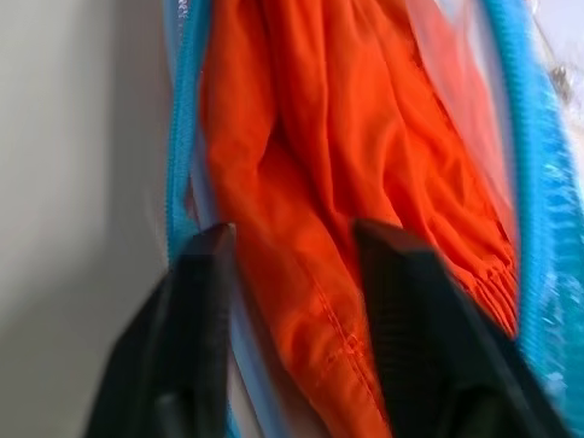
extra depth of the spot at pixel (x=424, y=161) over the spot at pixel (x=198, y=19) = 4.1 centimeters.
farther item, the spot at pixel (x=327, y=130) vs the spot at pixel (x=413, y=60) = The spot at pixel (x=413, y=60).
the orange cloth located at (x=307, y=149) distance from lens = 12.7 centimeters.
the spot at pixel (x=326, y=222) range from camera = 12.6 centimeters.
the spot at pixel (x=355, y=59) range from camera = 14.0 centimeters.
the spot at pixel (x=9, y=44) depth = 12.2 centimeters.
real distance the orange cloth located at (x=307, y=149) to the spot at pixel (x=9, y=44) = 8.6 centimeters.
